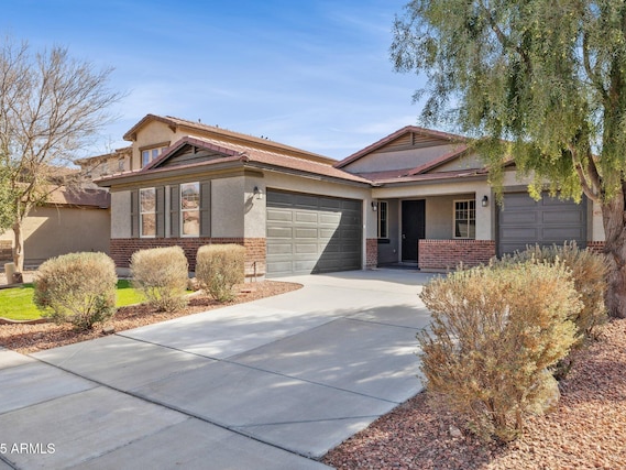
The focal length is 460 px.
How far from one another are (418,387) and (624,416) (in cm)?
186

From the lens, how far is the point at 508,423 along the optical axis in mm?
3535

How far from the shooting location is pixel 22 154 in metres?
16.1

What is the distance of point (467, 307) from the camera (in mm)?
3449

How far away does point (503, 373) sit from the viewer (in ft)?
10.8

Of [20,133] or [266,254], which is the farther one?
[20,133]

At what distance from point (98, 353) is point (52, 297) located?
1.65 metres

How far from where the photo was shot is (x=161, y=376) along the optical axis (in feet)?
18.1

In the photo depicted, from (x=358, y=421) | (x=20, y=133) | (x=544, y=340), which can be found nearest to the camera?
(x=544, y=340)

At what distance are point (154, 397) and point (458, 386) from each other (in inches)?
125

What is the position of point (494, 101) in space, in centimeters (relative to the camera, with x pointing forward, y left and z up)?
(662, -267, 196)

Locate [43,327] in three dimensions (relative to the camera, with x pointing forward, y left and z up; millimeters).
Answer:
(8352, 4829, -1658)

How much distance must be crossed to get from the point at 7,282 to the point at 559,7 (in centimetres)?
1681

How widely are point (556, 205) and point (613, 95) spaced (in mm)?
8329

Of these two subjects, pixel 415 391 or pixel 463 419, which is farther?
pixel 415 391

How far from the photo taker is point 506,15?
6528mm

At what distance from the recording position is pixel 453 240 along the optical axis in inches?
630

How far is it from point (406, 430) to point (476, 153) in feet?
18.9

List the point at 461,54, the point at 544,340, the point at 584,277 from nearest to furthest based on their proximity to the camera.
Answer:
the point at 544,340 < the point at 584,277 < the point at 461,54

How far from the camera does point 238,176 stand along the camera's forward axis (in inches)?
513

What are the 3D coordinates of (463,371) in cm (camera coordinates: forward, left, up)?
(337, -113, -102)

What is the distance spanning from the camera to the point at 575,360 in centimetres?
529

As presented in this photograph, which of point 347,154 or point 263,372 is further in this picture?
point 347,154
